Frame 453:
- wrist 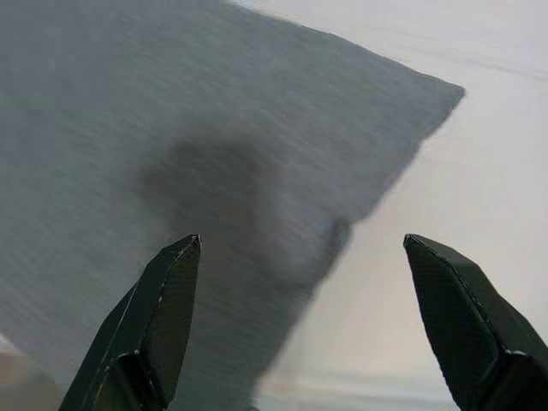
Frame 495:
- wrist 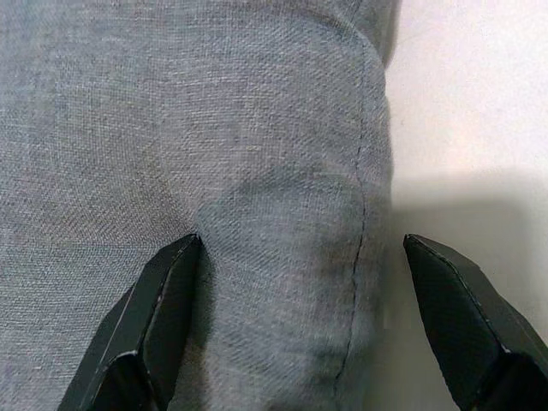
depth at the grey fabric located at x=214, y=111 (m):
0.09
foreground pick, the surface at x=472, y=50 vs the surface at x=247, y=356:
surface at x=247, y=356
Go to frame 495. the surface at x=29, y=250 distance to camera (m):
0.10
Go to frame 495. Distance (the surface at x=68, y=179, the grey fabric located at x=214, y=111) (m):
0.05
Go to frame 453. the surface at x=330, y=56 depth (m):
0.22
